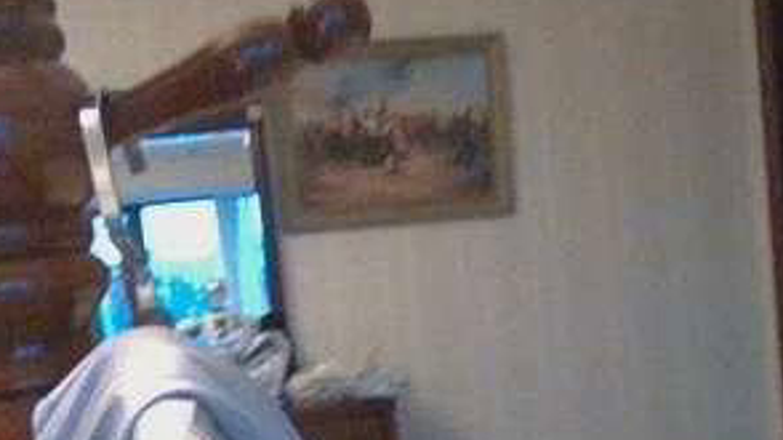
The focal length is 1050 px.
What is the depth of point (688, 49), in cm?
373.6
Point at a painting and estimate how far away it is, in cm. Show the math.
Pixel: (392, 132)
Opposite edges: (272, 142), (506, 122)
Size in the image = sqrt((506 - 272)**2 + (142 - 122)**2) = 235 px
Physical size ~ 81.3 cm
Depth = focal length * physical size / size in the image = 1050 * 81.3 / 235 = 363.3 cm
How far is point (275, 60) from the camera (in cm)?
40.1
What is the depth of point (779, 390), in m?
3.886
